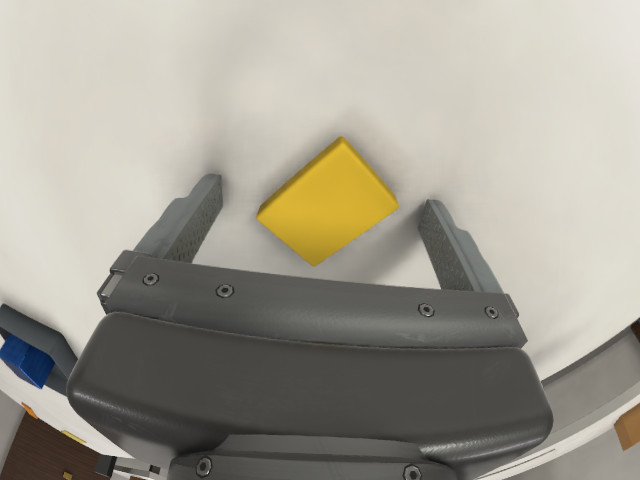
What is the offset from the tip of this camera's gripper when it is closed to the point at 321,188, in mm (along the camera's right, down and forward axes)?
(-1, -3, -19)

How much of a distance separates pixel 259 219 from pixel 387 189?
66 millimetres

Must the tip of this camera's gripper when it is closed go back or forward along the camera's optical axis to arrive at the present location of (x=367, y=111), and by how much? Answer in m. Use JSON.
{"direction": "back", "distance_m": 0.029}

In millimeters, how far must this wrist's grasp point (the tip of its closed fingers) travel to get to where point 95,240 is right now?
170

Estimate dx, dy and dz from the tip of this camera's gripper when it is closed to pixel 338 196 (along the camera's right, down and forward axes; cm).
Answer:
(0.7, 0.0, -1.7)

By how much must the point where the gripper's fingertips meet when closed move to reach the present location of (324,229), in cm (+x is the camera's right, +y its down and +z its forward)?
(0.0, 1.5, -0.6)

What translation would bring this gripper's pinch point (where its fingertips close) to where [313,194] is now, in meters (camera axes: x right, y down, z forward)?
(-0.005, -0.001, -0.017)

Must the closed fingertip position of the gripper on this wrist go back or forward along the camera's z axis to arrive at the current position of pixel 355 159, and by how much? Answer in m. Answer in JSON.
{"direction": "back", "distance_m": 0.028}

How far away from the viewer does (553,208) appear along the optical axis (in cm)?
15.9

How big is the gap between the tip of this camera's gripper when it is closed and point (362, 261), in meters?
0.048

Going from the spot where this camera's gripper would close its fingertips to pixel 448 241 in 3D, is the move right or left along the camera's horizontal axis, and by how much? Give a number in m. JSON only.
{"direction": "right", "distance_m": 0.055}

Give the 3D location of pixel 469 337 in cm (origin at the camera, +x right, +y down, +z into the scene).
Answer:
(3.7, 2.4, 6.7)

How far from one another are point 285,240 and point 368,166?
2.28 inches

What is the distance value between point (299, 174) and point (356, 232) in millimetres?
42

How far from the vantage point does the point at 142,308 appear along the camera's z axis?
2.45 inches

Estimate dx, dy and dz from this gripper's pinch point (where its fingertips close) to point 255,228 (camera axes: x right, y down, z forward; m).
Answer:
(-0.039, 0.014, 0.012)

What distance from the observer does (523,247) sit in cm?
17.8

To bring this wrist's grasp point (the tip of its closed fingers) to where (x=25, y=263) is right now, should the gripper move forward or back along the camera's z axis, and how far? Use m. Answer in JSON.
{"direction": "forward", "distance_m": 0.041}

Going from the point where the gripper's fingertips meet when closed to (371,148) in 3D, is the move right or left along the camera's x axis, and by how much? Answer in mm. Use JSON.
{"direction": "right", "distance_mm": 23}

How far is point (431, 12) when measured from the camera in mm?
103
